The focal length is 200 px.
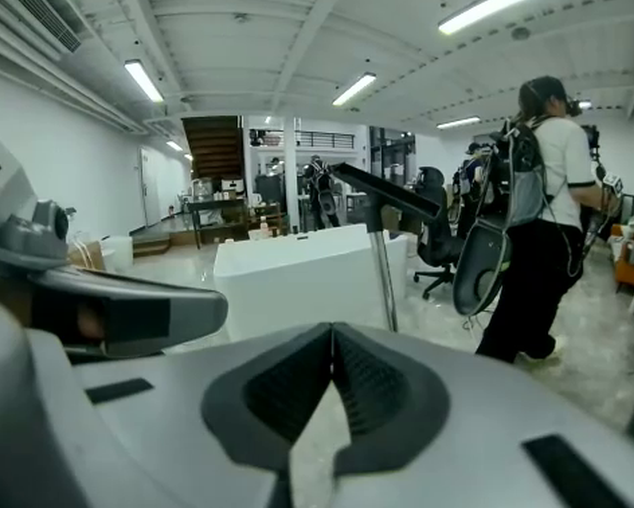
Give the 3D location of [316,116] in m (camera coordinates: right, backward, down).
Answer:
(-0.062, -3.844, -3.018)

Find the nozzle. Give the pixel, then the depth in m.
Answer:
(387, 191), 0.409 m

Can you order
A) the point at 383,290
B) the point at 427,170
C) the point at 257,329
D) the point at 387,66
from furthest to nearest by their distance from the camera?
the point at 387,66
the point at 427,170
the point at 257,329
the point at 383,290

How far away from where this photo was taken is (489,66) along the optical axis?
1.576 m

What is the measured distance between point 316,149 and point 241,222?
2607 mm

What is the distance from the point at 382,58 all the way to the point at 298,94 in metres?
1.711

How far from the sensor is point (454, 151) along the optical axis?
384.2 centimetres

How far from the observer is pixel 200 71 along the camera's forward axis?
208.0 cm

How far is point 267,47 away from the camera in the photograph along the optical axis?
1.768 meters

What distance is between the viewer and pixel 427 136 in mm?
3987

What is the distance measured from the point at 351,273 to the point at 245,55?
3041mm

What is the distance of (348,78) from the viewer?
2623 mm

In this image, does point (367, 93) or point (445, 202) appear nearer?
point (445, 202)

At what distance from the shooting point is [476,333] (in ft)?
3.796

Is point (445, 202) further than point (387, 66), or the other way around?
point (387, 66)

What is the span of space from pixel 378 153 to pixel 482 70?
3.056 meters

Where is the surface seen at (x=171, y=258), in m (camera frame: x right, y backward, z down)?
(-2.412, -3.044, 0.143)

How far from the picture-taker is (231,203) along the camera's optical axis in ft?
11.700
